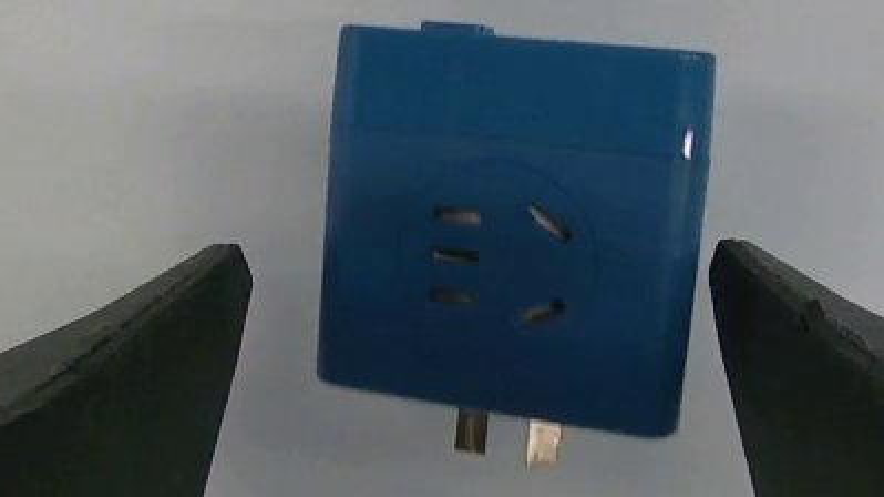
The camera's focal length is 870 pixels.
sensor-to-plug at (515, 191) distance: 0.127 metres
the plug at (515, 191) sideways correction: 0.006 metres right
